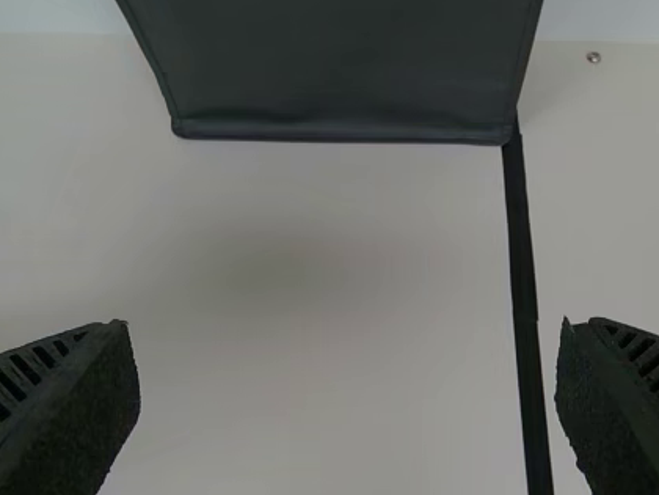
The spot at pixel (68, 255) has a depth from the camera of fifty-one centimetres.
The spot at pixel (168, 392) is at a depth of forty-five centimetres.
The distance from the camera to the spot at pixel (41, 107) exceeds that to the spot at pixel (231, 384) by fourteen centimetres.
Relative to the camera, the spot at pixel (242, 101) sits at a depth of fifty-three centimetres.
